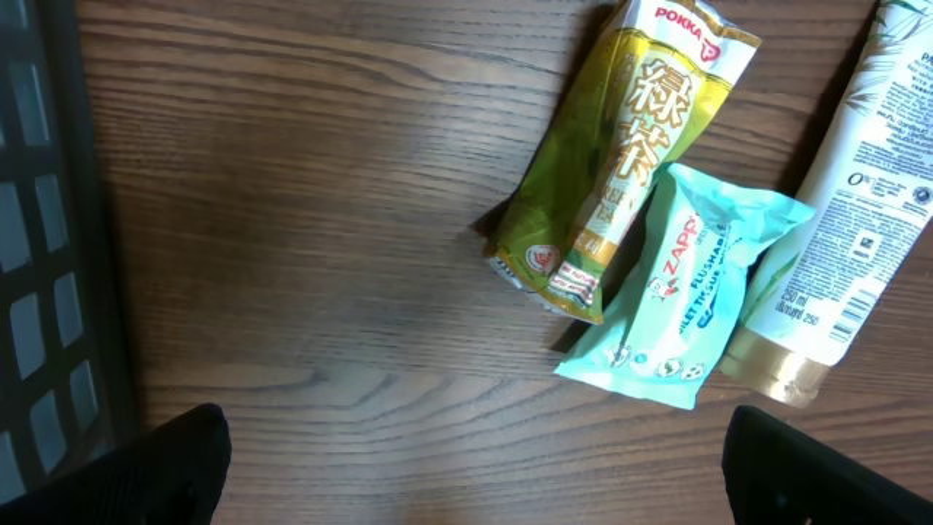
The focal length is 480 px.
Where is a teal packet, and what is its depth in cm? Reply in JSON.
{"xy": [685, 285], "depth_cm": 21.8}
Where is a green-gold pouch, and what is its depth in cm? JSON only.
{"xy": [627, 162], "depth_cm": 17.2}
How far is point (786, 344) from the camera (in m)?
0.223
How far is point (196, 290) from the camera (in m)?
0.231
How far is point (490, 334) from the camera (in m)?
0.253
